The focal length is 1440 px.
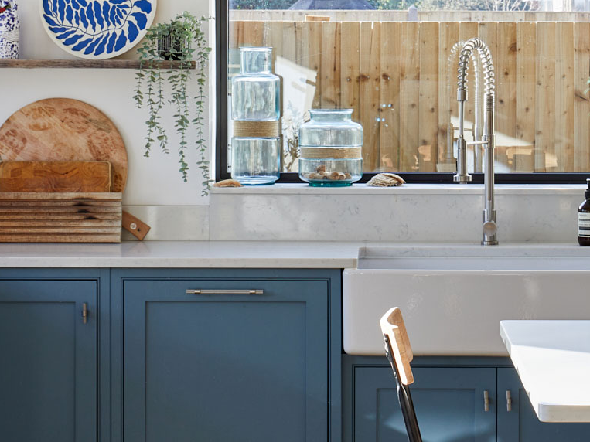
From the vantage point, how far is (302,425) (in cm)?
406

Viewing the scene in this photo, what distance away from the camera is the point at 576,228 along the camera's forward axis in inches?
183

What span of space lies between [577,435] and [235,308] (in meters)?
1.04

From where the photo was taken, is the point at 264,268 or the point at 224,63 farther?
the point at 224,63

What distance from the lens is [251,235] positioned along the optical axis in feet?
15.3

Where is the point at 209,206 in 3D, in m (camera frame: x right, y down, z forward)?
(-0.27, -0.05, 4.69)

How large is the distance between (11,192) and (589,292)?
1.88 meters

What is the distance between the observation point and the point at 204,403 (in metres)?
4.07

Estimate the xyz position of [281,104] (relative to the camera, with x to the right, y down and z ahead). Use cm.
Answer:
(-5, -39, 486)

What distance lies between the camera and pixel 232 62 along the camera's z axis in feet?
15.9

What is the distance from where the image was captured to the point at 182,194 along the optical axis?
4.71m

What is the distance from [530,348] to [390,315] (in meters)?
0.27

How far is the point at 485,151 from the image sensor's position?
4487 mm

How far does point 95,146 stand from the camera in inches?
185

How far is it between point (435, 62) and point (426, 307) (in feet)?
3.81

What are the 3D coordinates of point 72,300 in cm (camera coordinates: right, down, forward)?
(-62, 22, 407)

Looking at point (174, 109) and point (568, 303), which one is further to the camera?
point (174, 109)

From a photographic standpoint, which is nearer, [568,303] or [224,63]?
[568,303]

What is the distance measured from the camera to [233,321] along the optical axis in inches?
160

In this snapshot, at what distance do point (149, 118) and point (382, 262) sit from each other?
2.97 feet

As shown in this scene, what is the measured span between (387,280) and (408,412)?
4.77 feet
